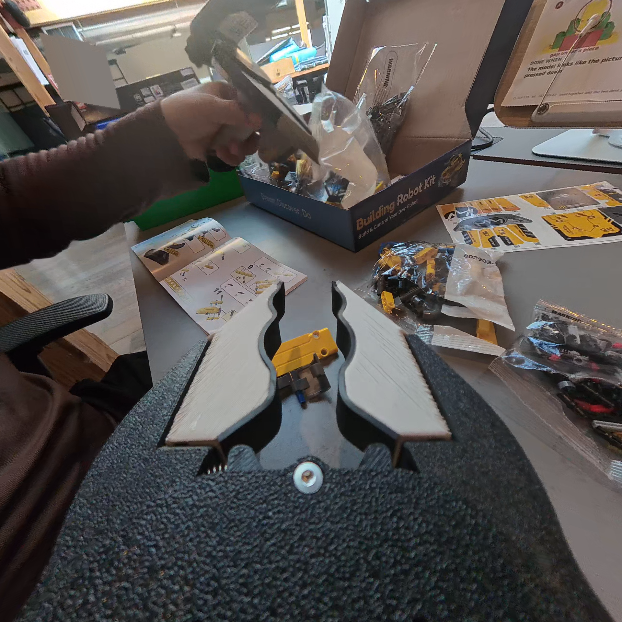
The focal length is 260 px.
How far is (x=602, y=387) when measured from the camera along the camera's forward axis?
154 millimetres

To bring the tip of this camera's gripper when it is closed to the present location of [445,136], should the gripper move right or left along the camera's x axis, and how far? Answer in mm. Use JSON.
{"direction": "right", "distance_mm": 200}

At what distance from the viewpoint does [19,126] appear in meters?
4.605

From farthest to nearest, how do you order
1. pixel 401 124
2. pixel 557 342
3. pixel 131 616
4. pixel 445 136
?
pixel 401 124, pixel 445 136, pixel 557 342, pixel 131 616

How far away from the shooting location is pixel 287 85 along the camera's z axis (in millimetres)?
1741

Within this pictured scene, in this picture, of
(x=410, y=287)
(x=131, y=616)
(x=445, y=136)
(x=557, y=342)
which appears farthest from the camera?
(x=445, y=136)

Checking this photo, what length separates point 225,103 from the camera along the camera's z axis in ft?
0.960

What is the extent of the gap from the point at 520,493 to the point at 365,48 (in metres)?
0.695

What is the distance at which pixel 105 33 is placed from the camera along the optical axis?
13.969 feet

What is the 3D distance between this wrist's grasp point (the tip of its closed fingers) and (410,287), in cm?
13.1

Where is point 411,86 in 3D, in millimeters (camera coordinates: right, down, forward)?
(155, -346, 402)

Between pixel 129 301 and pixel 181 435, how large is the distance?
2021 millimetres

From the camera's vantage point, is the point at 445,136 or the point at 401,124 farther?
the point at 401,124

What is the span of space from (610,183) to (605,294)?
0.725ft

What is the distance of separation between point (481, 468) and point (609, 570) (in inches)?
5.07

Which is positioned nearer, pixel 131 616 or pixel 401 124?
pixel 131 616

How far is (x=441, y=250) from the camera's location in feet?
0.803

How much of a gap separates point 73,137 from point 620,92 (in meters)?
1.263

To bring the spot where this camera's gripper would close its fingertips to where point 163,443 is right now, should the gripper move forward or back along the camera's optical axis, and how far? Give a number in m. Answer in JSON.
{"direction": "back", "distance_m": 0.091}

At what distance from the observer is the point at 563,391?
0.522 ft

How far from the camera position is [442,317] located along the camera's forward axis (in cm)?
22.4

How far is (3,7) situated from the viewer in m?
3.704

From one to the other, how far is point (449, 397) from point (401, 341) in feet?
0.083

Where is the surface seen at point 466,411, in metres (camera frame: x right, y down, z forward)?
(0.041, 0.027, 0.069)

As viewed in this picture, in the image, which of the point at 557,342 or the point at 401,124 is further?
the point at 401,124

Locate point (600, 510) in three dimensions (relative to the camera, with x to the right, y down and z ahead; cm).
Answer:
(13.8, 9.5, 12.4)

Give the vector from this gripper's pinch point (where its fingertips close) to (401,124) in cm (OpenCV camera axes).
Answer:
(15.3, -29.9, 28.7)
